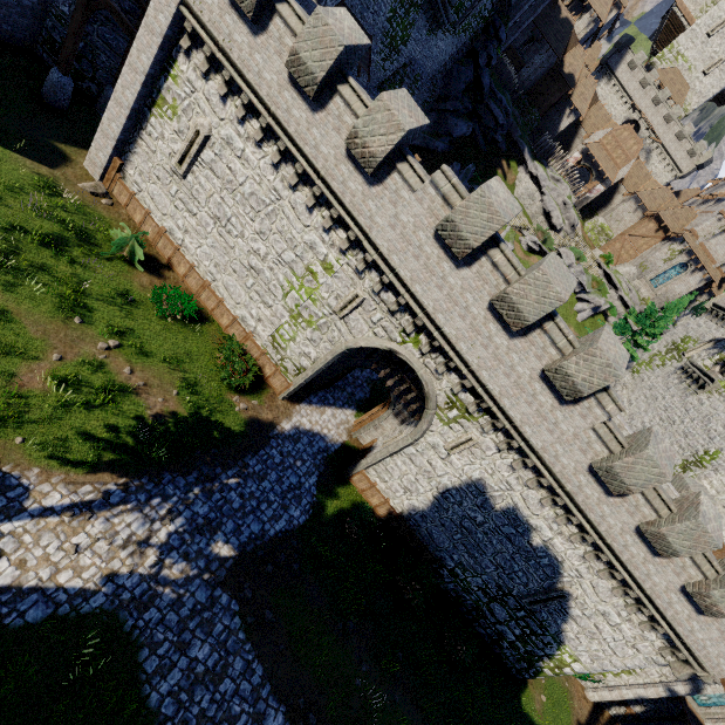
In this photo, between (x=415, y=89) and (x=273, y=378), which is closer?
(x=273, y=378)

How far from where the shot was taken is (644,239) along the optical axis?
46033 mm

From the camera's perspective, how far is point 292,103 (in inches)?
499

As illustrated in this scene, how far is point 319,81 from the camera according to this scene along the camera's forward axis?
11.7 m

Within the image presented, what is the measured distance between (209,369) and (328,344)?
17.0 feet

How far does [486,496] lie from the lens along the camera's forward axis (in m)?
16.2

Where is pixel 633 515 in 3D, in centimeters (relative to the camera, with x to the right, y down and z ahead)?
(992, 563, 1376)

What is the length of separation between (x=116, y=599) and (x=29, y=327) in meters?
8.57

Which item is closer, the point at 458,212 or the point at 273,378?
the point at 458,212

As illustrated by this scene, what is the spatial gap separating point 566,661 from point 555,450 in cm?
1222

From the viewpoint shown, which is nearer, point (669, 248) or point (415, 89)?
point (415, 89)

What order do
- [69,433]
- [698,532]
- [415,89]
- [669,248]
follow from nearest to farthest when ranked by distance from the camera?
[69,433] → [698,532] → [415,89] → [669,248]

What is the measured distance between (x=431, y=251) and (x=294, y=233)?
5592 mm

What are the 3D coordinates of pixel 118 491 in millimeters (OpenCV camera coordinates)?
(-7255, 3842, 11031)

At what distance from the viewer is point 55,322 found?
40.5 feet

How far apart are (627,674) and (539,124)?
55286 mm

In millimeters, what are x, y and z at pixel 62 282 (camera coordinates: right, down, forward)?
(-10530, -2791, 13093)

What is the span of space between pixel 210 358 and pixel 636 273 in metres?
49.5

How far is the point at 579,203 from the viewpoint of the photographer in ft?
162

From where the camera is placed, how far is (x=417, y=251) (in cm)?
1298

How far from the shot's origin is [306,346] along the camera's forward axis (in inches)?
652

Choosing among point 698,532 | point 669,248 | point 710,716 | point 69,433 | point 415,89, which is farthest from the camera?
point 669,248

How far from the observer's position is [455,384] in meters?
14.6
